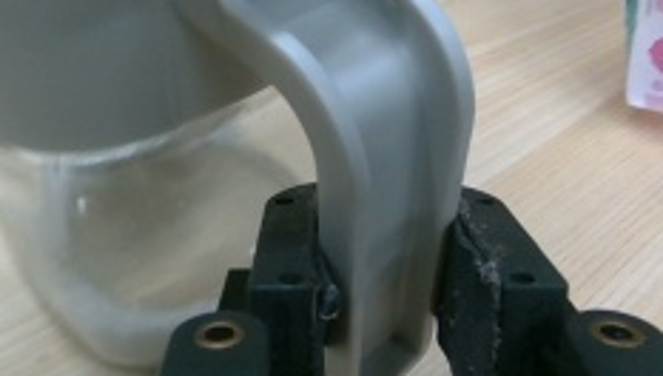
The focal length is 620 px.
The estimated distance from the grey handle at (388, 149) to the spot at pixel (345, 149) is 1.0 cm.
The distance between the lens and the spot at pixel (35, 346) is 14.0 cm.
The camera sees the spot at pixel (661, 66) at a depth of 19.4 cm.
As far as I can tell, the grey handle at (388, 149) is 8.1 cm from the camera.
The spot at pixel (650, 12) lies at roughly 19.4 cm from the camera.
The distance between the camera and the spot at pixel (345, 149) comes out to 7.3 cm.
